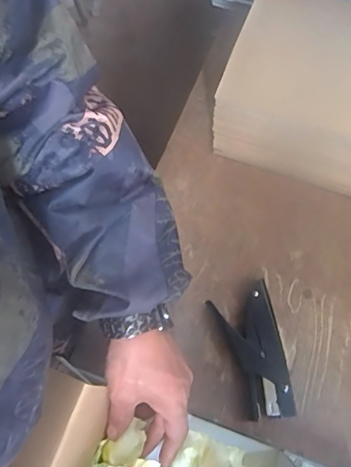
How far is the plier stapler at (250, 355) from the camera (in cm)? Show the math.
Opposite edges: (248, 291), (295, 416)
Physical size: about 15.5 cm
Size in pixels = sqrt((295 - 248)^2 + (416 - 291)^2) = 134 px
Focal length: about 430 px
Distance from the camera = focal length * physical size / size in pixels = 430 * 15.5 / 134 = 49.7 cm
